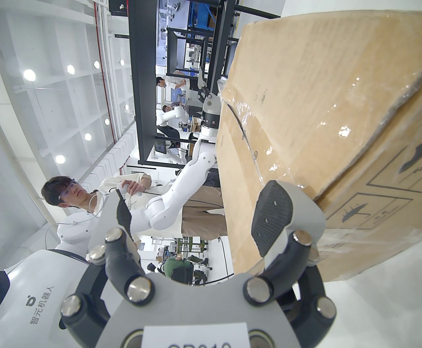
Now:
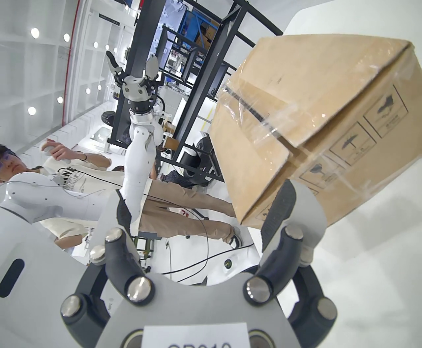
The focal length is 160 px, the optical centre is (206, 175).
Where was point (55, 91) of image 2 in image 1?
[101, 114]
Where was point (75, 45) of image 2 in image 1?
[106, 69]
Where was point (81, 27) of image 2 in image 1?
[105, 51]
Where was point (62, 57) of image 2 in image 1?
[98, 83]
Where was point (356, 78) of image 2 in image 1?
[349, 120]
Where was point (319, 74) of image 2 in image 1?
[299, 97]
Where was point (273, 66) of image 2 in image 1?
[256, 73]
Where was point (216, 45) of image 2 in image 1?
[220, 33]
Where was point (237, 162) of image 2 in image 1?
[233, 203]
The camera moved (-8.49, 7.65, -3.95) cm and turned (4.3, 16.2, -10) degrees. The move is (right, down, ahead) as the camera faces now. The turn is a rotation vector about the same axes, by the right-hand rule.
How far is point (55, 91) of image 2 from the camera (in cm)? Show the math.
Match in image 1: (101, 114)
Lens distortion: too large to triangulate
Estimated depth ≈ 389.5 cm
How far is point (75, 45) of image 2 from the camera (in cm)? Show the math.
Match in image 1: (106, 69)
Lens distortion: too large to triangulate
Estimated depth ≈ 363.9 cm
